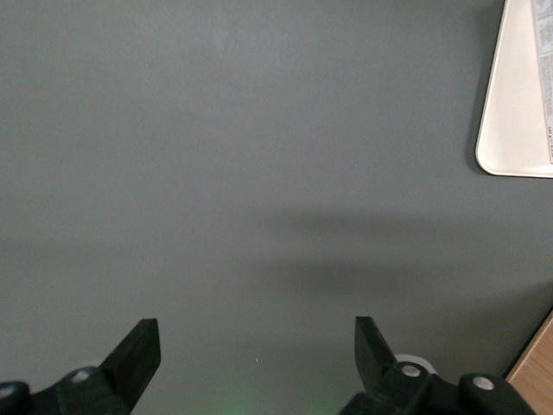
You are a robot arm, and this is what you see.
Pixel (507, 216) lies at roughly 48.0 centimeters from the camera.
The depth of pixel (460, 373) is 55.2 centimeters.
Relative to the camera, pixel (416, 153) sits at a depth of 45.9 centimeters.
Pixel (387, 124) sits 44.9 centimeters from the camera.
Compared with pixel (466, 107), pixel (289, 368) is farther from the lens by 11.5 centimeters.
